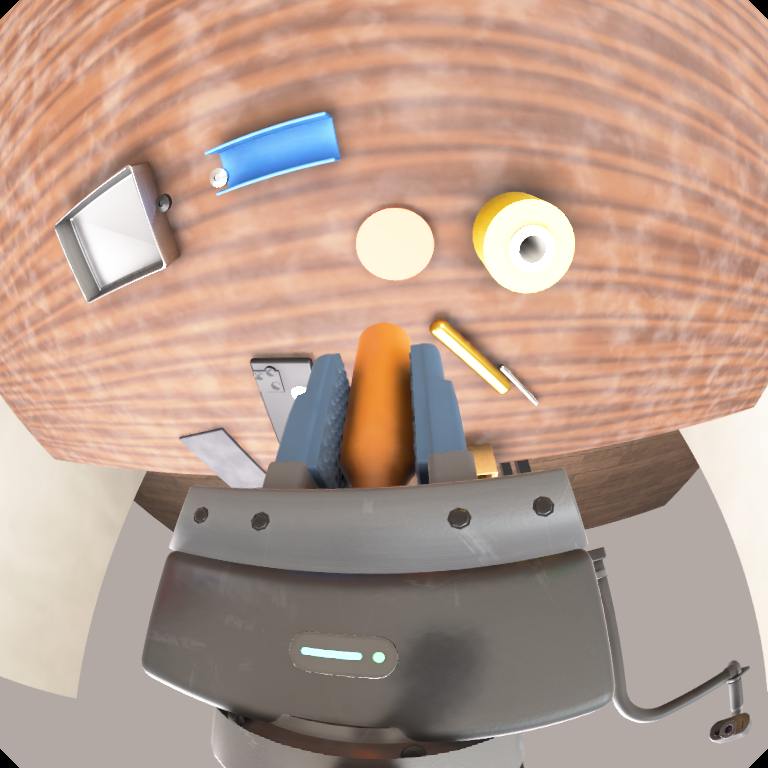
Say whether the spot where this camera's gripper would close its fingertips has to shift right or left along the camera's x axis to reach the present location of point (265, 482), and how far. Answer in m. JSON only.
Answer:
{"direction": "left", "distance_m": 0.031}

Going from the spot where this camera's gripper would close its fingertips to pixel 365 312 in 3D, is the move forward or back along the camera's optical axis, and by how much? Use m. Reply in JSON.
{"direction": "forward", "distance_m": 0.172}

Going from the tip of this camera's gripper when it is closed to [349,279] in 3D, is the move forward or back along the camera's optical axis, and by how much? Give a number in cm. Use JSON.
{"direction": "forward", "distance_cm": 14.9}

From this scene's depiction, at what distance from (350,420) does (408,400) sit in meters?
0.022

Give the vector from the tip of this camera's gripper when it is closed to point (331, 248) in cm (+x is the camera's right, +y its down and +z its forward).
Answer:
(-4.5, -11.9, 12.9)

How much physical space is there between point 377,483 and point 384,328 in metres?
0.076

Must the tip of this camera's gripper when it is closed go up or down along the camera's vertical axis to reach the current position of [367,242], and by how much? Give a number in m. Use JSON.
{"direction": "up", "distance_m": 0.120}

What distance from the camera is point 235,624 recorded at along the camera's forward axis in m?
0.045

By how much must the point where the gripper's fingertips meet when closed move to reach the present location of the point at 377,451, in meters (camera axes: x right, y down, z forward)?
(-0.001, 0.019, -0.039)

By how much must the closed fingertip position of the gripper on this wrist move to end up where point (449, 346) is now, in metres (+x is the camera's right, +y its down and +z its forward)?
(0.065, -0.037, 0.178)

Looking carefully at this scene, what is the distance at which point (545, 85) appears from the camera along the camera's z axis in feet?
0.492

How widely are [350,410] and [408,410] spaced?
0.066ft

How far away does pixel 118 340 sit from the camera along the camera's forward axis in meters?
0.324

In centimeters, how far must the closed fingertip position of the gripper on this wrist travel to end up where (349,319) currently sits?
19.2

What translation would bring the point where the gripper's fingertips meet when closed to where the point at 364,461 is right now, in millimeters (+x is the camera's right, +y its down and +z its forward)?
(-5, 22, -39)

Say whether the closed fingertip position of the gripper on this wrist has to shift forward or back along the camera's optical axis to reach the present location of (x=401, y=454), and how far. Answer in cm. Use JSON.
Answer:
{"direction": "back", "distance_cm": 3.7}

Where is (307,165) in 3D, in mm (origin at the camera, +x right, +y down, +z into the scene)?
(-55, -158, 189)

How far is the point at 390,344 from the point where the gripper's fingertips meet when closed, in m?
0.017

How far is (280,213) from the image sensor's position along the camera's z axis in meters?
0.238

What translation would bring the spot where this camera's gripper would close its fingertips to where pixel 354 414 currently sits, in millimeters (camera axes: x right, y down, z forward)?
(-9, 10, -25)
